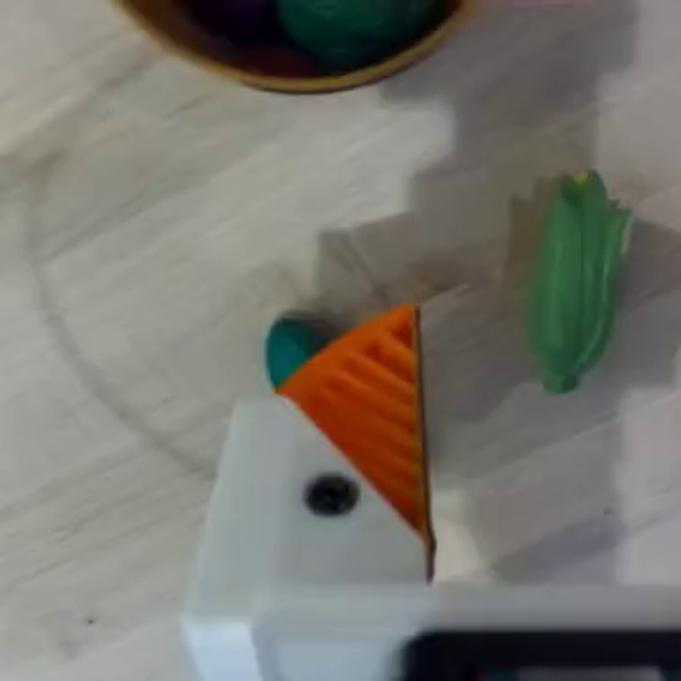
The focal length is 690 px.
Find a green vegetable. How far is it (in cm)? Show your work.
Location: (587, 224)
Opposite edges: (554, 393), (594, 173)
Size in the image = √((594 - 554)² + (393 - 173)²) = 224 px
Actual size ≈ 9.7 cm
Distance = focal length · actual size / size in the image = 690 · 9.7 / 224 = 29.9 cm
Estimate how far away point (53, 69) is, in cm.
29.8
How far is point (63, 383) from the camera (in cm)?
32.1
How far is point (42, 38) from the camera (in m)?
0.296
